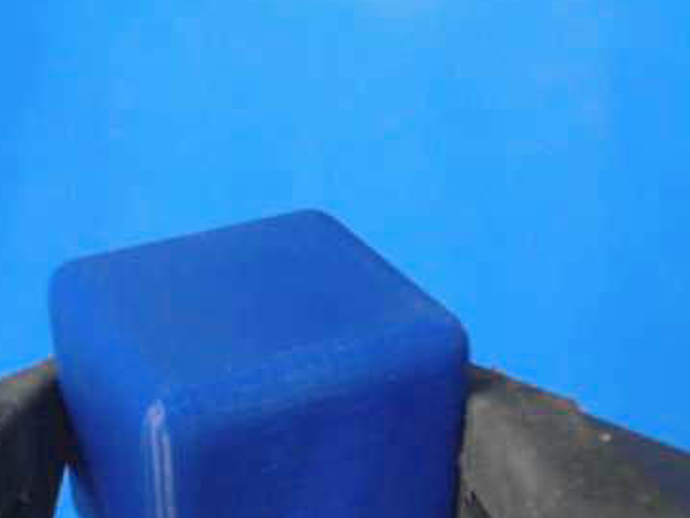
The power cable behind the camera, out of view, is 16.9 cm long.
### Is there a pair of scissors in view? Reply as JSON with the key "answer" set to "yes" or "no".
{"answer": "no"}

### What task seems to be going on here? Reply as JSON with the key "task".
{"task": "gripping a blue block"}

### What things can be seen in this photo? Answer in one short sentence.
A dark blue block, two dark gripper fingers and a bright blue background are in view.

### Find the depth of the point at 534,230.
0.399 meters

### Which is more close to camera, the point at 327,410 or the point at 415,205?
the point at 327,410

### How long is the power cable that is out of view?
16.9 cm

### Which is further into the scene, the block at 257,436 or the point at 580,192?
the point at 580,192

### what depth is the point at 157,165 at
0.377 meters

